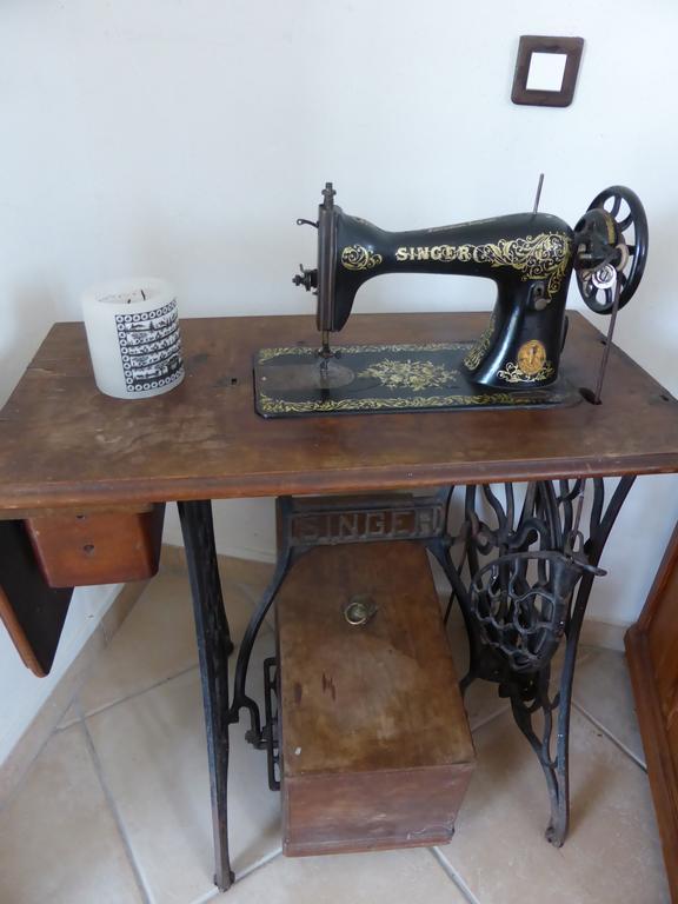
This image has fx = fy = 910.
[request] Would the wooden box seen at [369, 704] make it through a 53 centimeters-wide passage? True or false?
[reply] True.
[request] gripper aperture needed for the white candle (centimetres)? A rough figure will do. Leave out the unit.
[reply] 10
[request] How far does the camera sit from the white candle (centimetres)? A rough figure will do. Leave out the unit.
[reply] 96
[request] Camera-to-wooden box seen at [369, 704] range (centimetres)? A rough figure will do. Leave out the unit.
[reply] 115
[request] What's the camera's distance to the sewing machine bed plate (centimetres)? A rough figure will do. Leave out the unit.
[reply] 104
